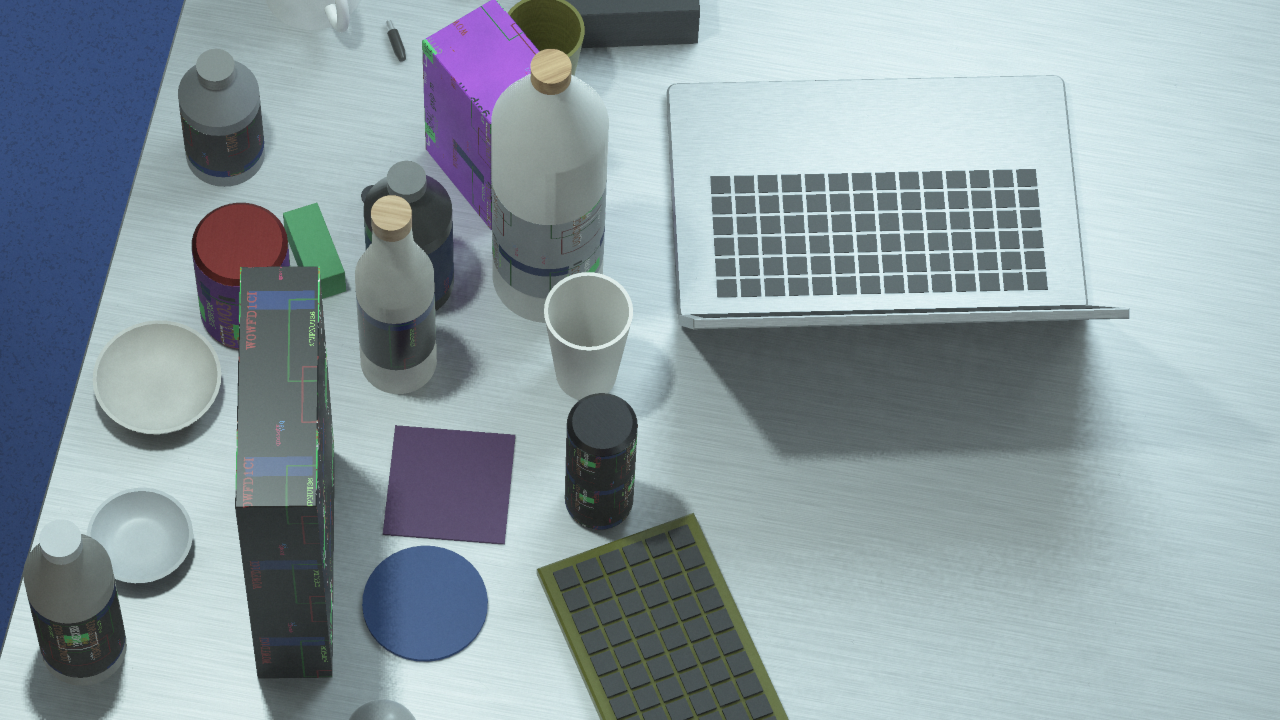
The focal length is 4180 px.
depth of the bottle near x=74, y=605: 3.03 metres
the cup near x=587, y=332 observed depth: 3.27 metres
measured depth of the block near x=315, y=247: 3.29 metres
